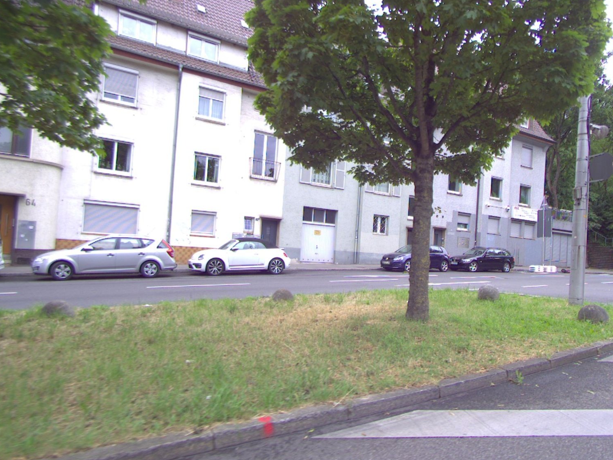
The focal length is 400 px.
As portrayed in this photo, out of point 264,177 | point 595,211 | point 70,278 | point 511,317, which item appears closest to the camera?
point 511,317

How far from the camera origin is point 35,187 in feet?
53.9

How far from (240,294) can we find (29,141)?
12.7 metres

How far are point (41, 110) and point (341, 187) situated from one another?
1897 centimetres

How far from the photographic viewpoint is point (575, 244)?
8.62m

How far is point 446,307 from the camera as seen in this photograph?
764cm

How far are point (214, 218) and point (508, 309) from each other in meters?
15.0

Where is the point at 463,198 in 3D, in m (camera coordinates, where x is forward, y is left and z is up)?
(27.90, -11.15, 2.16)

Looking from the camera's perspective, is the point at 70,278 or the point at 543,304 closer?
the point at 543,304

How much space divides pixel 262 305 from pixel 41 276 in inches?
366

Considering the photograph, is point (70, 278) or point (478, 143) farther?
point (70, 278)

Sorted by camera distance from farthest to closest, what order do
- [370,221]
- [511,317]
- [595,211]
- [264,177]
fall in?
[595,211]
[370,221]
[264,177]
[511,317]

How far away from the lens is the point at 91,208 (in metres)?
18.2

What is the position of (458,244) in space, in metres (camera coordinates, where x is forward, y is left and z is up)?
(27.76, -10.76, -0.97)

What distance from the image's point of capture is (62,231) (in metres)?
17.6

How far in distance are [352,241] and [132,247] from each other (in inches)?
501

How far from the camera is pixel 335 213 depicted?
77.0ft

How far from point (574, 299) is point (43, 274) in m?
15.8

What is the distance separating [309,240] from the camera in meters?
22.9

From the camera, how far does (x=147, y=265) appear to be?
1487 cm

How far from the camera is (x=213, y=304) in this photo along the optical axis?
782 cm

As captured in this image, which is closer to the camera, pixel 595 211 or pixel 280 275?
pixel 280 275

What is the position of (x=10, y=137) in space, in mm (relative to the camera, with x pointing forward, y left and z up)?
(16183, 11196, 3377)
